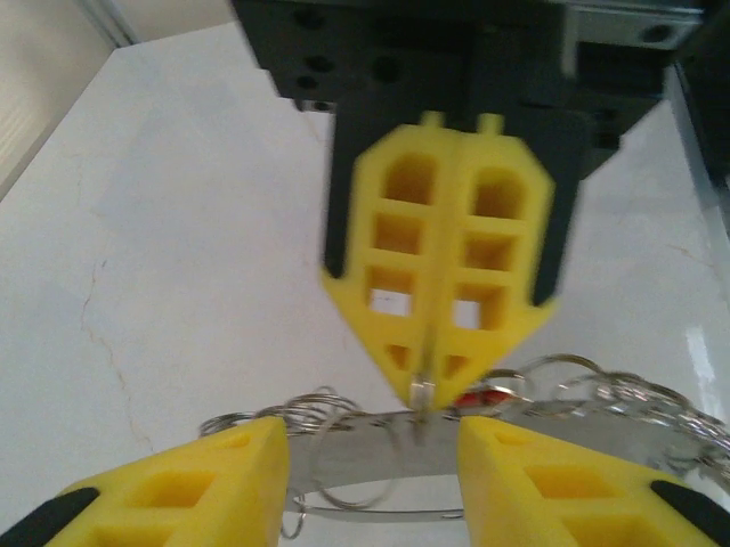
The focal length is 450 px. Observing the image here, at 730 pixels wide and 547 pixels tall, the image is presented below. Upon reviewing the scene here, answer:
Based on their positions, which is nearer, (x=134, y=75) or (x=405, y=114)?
(x=405, y=114)

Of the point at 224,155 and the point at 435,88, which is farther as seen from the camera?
the point at 224,155

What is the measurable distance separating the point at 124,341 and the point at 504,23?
363mm

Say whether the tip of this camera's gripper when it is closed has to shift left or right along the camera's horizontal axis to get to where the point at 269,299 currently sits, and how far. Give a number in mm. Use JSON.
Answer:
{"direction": "left", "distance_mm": 74}

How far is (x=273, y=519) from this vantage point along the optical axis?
83mm

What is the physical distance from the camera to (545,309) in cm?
9.5

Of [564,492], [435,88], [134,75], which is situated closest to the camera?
[564,492]

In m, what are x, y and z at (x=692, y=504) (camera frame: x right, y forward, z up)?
(0.043, 0.058, -0.030)

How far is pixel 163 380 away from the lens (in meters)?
0.326

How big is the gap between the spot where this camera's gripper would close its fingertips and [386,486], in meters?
0.171

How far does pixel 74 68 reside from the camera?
0.667 m

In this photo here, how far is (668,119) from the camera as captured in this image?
321 millimetres

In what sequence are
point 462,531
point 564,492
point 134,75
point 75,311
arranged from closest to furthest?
1. point 564,492
2. point 462,531
3. point 75,311
4. point 134,75

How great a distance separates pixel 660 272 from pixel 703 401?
0.076m

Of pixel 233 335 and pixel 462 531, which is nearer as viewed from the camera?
pixel 462 531

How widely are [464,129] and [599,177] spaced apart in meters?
0.266

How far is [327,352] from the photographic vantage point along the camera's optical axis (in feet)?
0.979

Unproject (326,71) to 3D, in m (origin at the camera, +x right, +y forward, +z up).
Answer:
(-0.010, 0.111, 0.050)

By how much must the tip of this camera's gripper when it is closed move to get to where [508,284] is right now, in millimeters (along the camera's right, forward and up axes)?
(28, 0, 32)

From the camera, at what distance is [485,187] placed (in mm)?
99

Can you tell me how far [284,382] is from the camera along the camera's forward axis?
0.970ft

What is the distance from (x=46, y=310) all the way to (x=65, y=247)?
75 millimetres

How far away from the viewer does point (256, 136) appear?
18.04 inches

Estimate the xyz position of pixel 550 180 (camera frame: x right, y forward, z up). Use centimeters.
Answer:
(3.7, 9.0, 1.9)

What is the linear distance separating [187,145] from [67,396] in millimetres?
277

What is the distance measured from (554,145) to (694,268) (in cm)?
23.0

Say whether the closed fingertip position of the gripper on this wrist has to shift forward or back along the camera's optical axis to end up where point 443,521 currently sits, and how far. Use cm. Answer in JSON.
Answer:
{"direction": "forward", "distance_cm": 13.3}
